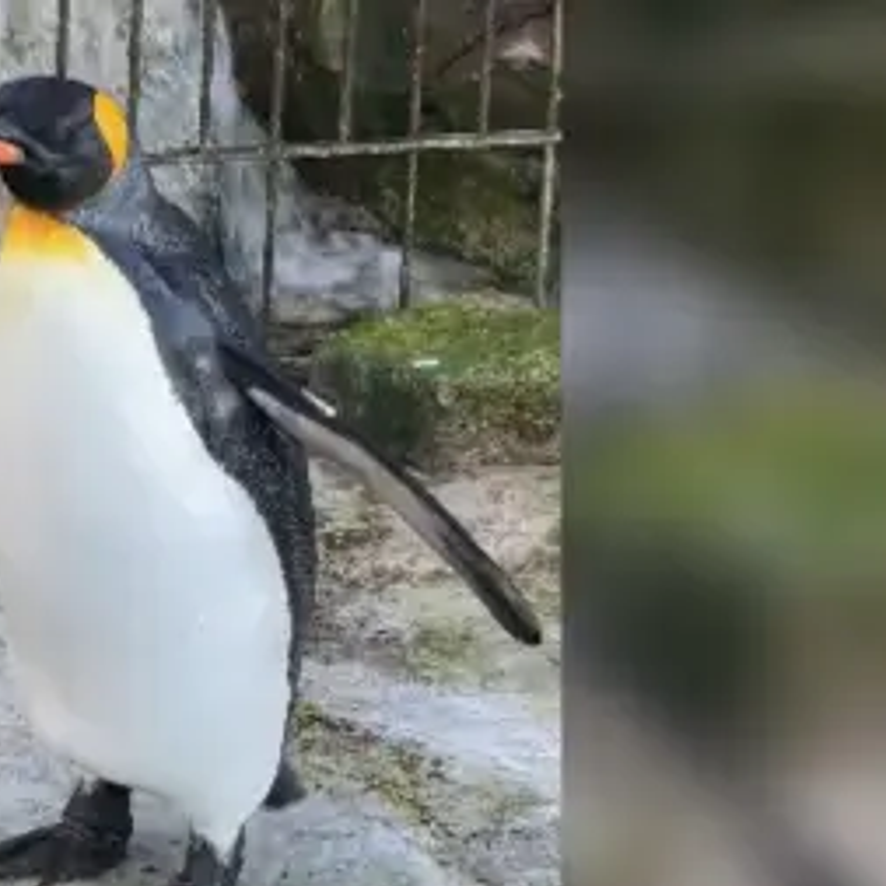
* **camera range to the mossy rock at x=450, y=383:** 4.0 metres
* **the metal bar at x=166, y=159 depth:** 3.9 metres
